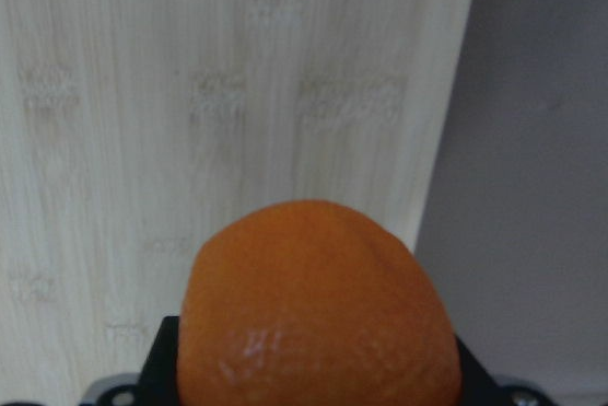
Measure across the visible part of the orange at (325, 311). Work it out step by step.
Physical size ~ 6.5 cm
Edge pixels: (182, 311), (445, 311)
Size in pixels = 445 - 182 = 263 px
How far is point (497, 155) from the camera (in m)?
0.230
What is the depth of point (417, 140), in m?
0.204
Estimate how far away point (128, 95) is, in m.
0.194
